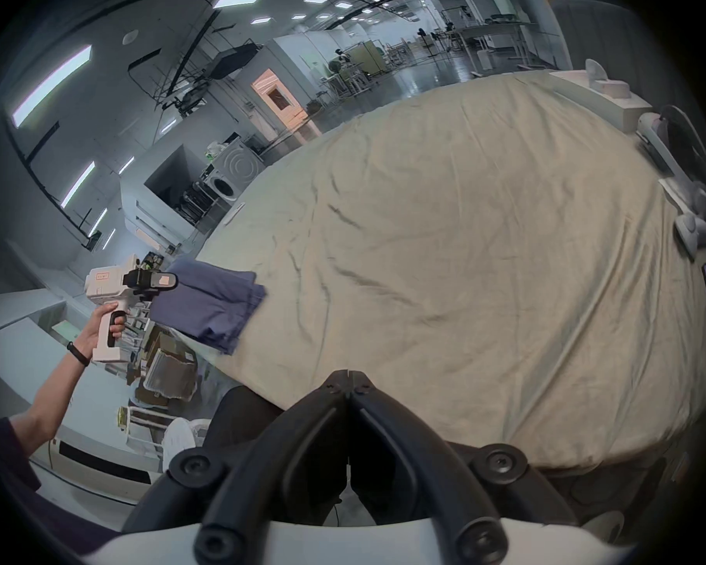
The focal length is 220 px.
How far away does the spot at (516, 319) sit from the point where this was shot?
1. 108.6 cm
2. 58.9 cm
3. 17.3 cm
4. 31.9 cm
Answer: 3
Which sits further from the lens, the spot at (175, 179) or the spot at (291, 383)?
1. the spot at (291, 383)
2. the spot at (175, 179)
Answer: 2
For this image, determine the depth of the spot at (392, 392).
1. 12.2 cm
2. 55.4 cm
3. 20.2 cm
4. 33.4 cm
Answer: 3
